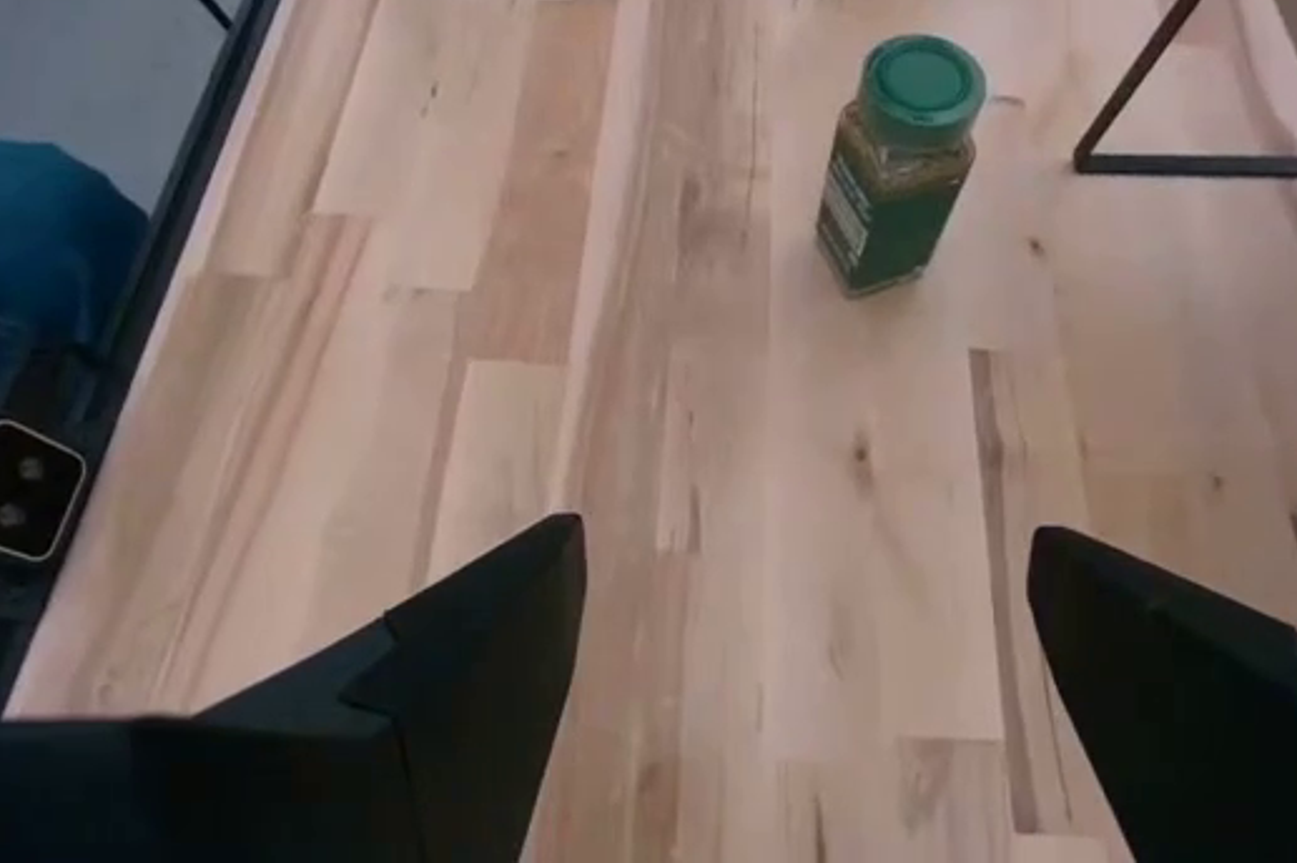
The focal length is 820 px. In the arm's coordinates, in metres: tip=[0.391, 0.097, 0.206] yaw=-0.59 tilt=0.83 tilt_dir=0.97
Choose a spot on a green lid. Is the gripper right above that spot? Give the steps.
Green lid: at (924, 89)
Where the gripper would land: (762, 728)
Offset right in the picture ≈ 0.057 m
Offset up in the picture ≈ 0.201 m
Picture right, in the arm's axes = (cos(yaw), sin(yaw)) = (cos(-0.59), sin(-0.59)) = (0.831, -0.556)
Picture up, in the arm's axes = (-sin(yaw), cos(yaw)) = (0.556, 0.831)
Move = offset right × picture right + offset up × picture up = 0.057 × (0.831, -0.556) + 0.201 × (0.556, 0.831) = (0.159, 0.135) m
Target = tip + move = (0.391, 0.097) + (0.159, 0.135) = (0.550, 0.232) m
Length of the move = √(0.159² + 0.135²) = 0.209 m
Lined up (within 0.02 m)? 0.209 ≥ 0.02, so no
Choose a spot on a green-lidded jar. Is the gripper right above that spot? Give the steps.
Green-lidded jar: at (901, 144)
Where the gripper would land: (762, 728)
Offset right in the picture ≈ 0.050 m
Offset up in the picture ≈ 0.189 m
Picture right, in the arm's axes = (cos(yaw), sin(yaw)) = (cos(-0.59), sin(-0.59)) = (0.831, -0.556)
Picture up, in the arm's axes = (-sin(yaw), cos(yaw)) = (0.556, 0.831)
Move = offset right × picture right + offset up × picture up = 0.050 × (0.831, -0.556) + 0.189 × (0.556, 0.831) = (0.147, 0.129) m
Target = tip + move = (0.391, 0.097) + (0.147, 0.129) = (0.538, 0.226) m
Length of the move = √(0.147² + 0.129²) = 0.196 m
Lined up (within 0.02 m)? 0.196 ≥ 0.02, so no
